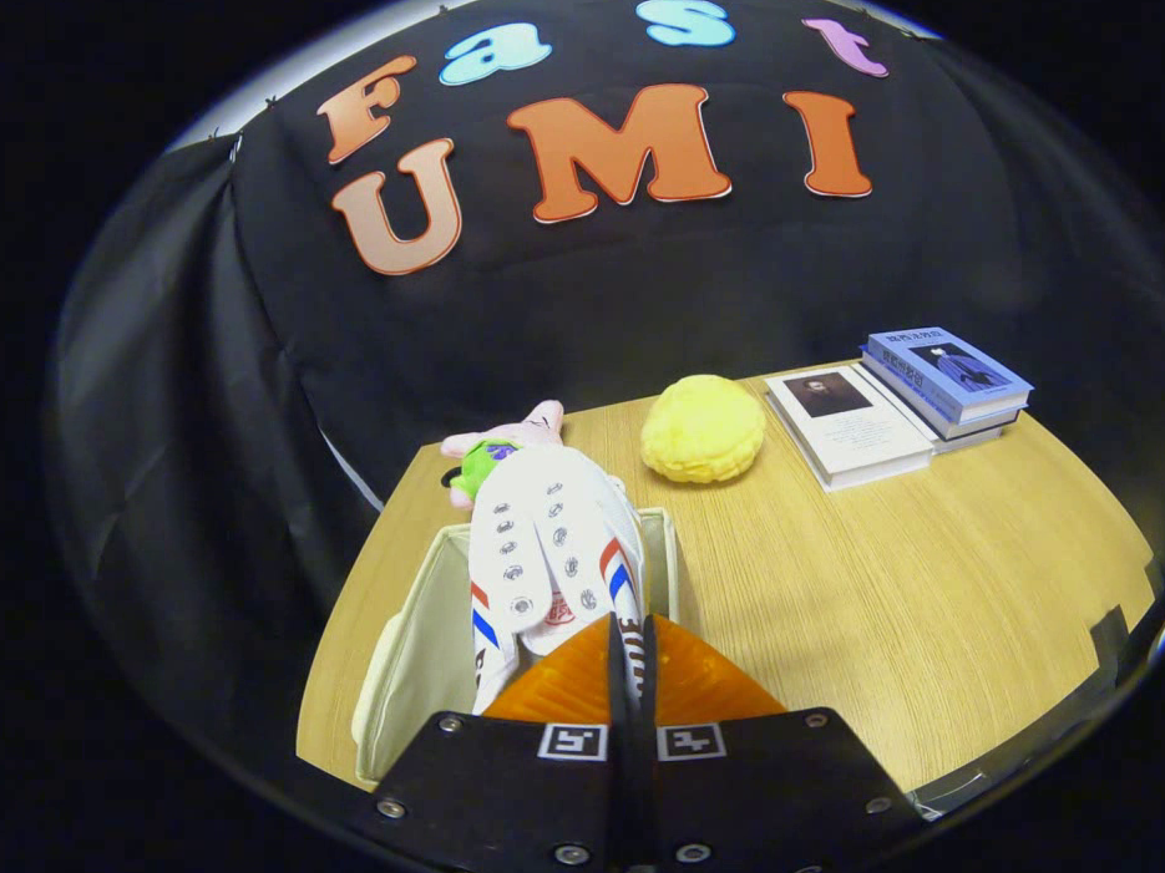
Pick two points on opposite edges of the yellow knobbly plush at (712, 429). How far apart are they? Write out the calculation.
True size ≈ 14.6 cm
Opposite edges: (643, 429), (763, 429)
Size in pixels = 763 - 643 = 120 px
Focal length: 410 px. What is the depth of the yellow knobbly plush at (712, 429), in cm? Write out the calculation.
Distance from the camera = focal length × true size / size in pixels = 410 × 14.6 / 120 = 49.9 cm
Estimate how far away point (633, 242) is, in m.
0.640
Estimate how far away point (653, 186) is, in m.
0.570
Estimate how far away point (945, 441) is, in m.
0.425
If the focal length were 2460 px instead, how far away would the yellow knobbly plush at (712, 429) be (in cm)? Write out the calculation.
Distance from the camera = focal length × true size / size in pixels = 2460 × 14.6 / 120 = 299.3 cm
